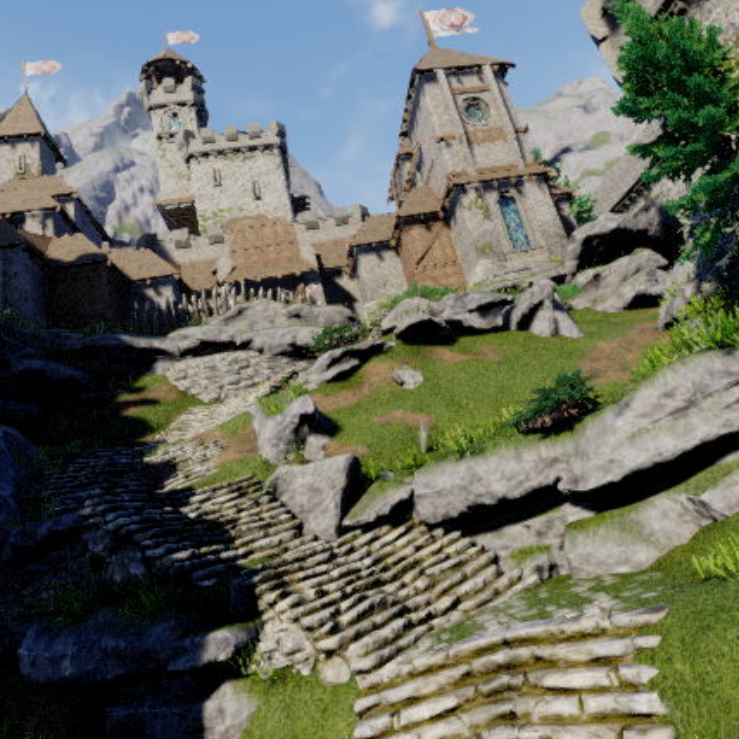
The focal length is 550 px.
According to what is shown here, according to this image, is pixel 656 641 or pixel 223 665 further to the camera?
pixel 223 665

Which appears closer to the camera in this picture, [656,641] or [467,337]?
[656,641]

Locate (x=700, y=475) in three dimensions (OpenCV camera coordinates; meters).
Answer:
(5.50, 1.74, 8.91)

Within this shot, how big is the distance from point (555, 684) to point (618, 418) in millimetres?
4701

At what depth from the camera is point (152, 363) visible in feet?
85.9

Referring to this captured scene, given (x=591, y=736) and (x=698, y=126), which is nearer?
(x=591, y=736)

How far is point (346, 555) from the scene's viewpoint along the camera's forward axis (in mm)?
11957

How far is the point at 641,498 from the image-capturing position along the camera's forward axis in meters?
9.69

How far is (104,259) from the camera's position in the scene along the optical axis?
32.6m

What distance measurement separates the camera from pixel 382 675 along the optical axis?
8.13m

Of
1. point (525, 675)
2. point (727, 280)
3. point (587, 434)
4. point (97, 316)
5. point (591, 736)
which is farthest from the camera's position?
point (97, 316)

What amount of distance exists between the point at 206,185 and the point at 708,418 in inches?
2384

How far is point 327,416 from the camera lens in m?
17.2

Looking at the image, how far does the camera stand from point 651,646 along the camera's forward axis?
6.25 m

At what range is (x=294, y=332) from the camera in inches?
1056

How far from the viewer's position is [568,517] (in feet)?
34.6

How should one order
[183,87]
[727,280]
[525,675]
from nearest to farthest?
[525,675], [727,280], [183,87]

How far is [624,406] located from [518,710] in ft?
17.3

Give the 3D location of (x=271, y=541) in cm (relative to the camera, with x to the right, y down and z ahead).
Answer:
(-201, 359, 1258)

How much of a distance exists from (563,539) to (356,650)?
4.32m

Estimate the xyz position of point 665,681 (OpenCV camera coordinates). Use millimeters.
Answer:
(3071, 3177, 5801)

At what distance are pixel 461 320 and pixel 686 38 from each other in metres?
12.0

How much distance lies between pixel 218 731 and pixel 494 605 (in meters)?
4.65
